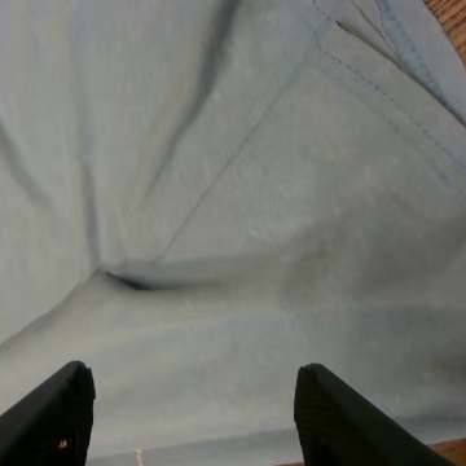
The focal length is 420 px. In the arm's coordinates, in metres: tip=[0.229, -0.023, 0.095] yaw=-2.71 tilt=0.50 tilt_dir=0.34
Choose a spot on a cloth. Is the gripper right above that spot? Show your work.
Cloth: pixel (203, 198)
Going straight down, the gripper lands at: (312, 232)
Gap right in the picture: about -0.053 m
Gap up in the picture: about 0.006 m
Picture right, in the arm's axes = (cos(yaw), sin(yaw)) = (cos(-2.71), sin(-2.71)) = (-0.908, -0.418)
Picture up, in the arm's axes = (-sin(yaw), cos(yaw)) = (0.418, -0.908)
Move = gap right * picture right + gap up * picture up = -0.053 * (-0.908, -0.418) + 0.006 * (0.418, -0.908) = (0.051, 0.017) m
Goal = tip + move = (0.229, -0.023) + (0.051, 0.017) = (0.280, -0.006) m
Distance to move = sqrt(0.051^2 + 0.017^2) = 0.054 m
Lined up (within 0.02 m)? 0.054 >= 0.02, so no
